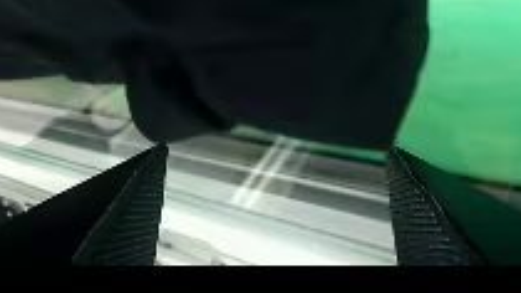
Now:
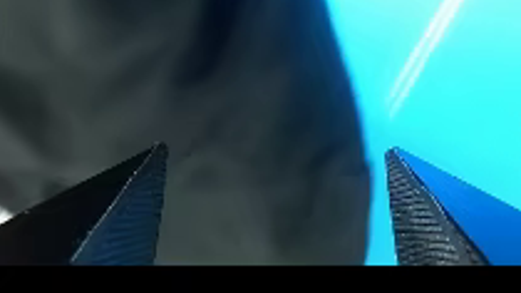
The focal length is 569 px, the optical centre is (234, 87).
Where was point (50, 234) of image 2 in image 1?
on the gripper
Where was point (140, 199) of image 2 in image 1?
on the gripper
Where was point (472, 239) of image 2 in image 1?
on the gripper
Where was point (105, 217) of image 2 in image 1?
on the gripper
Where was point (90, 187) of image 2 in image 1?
on the gripper
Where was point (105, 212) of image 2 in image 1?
on the gripper
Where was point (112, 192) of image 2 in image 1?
on the gripper
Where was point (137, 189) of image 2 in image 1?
on the gripper
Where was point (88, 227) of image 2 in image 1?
on the gripper
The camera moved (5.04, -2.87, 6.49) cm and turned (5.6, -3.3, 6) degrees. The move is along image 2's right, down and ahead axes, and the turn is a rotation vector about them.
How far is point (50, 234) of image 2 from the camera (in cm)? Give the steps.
In image 1: it moves with the camera, so can't triangulate
Estimated depth ≈ 11.4 cm
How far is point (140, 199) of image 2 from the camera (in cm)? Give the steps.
In image 1: it moves with the camera, so can't triangulate
Estimated depth ≈ 14.5 cm
